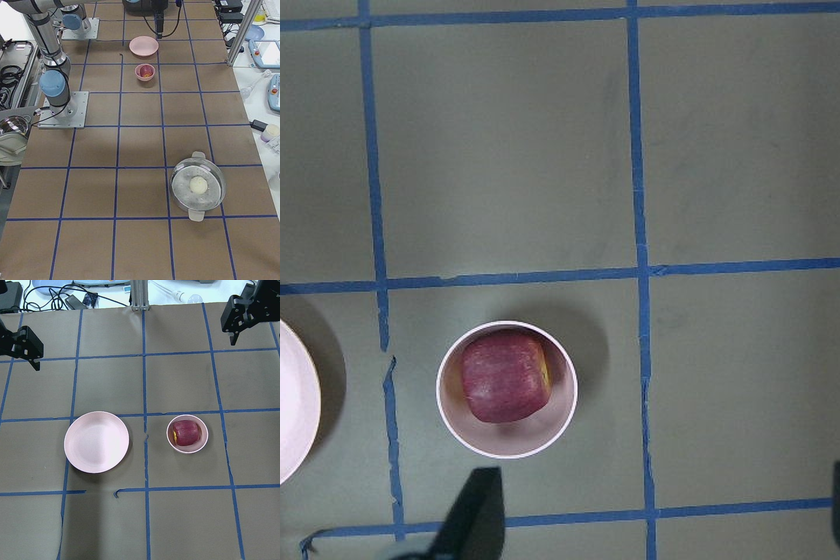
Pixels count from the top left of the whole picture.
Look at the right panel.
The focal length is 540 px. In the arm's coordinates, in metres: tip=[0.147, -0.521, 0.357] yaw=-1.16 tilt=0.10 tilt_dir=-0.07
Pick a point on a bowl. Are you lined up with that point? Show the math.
Bowl: pixel (518, 439)
Spot straight below the gripper: (623, 338)
Gap right in the image ≈ -0.095 m
Gap up in the image ≈ -0.084 m
Image right, in the arm's axes = (cos(yaw), sin(yaw)) = (cos(-1.16), sin(-1.16)) = (0.399, -0.917)
Image up, in the arm's axes = (-sin(yaw), cos(yaw)) = (0.917, 0.399)
Move = gap right · image right + gap up · image up = -0.095 · (0.399, -0.917) + (-0.084) · (0.917, 0.399) = (-0.115, 0.054) m
Goal = tip + move = (0.147, -0.521) + (-0.115, 0.054) = (0.032, -0.467) m
Length of the move = √((-0.115)² + 0.054²) = 0.127 m
Lined up (within 0.02 m)? 0.127 ≥ 0.02, so no
